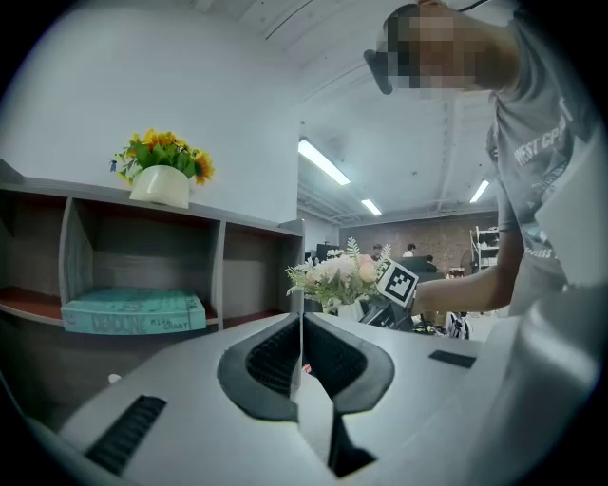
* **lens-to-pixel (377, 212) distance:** 11 ft.
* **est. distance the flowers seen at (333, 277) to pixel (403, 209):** 16 ft.
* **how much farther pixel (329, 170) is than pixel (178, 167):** 5 ft.
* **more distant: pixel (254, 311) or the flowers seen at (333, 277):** Pixel (254, 311).
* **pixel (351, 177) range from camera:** 9 ft.
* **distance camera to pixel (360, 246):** 15 ft.
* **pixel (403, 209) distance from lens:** 13 ft.
